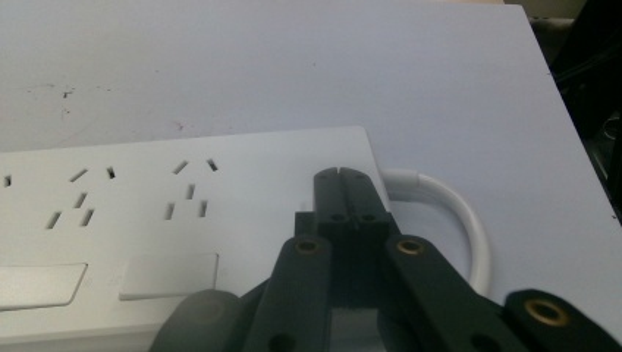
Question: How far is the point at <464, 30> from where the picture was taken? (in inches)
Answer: 10.6 in.

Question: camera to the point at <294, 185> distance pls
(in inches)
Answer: 5.1 in.

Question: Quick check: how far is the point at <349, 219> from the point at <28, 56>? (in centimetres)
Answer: 33.1 cm.

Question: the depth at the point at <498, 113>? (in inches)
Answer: 7.7 in.

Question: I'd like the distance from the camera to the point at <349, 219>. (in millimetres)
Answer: 81 mm.

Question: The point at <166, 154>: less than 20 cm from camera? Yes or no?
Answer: Yes.

